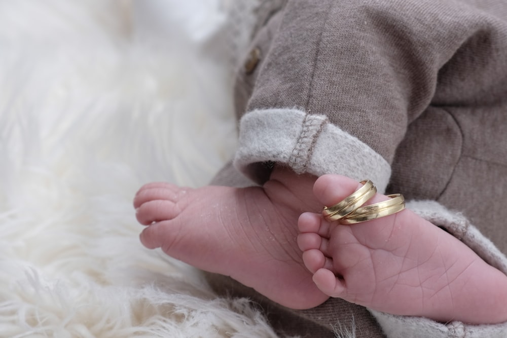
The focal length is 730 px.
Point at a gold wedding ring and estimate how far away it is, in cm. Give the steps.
Pixel: (375, 210)
Edge pixels: (339, 222), (404, 200)
Size in the image = √((404 − 339)² + (222 − 200)²) = 69 px
Real size ≈ 2.2 cm
Distance = focal length × real size ÷ size in the image = 730 × 2.2 ÷ 69 = 23.3 cm
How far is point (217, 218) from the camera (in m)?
0.268
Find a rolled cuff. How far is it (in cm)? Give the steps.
Pixel: (304, 148)
Edge pixels: (240, 134), (389, 166)
Size in the image = √((389 − 240)² + (166 − 134)²) = 152 px
Real size ≈ 5.3 cm
Distance = focal length × real size ÷ size in the image = 730 × 5.3 ÷ 152 = 25.5 cm
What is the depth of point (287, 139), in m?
0.252
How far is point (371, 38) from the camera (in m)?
0.263
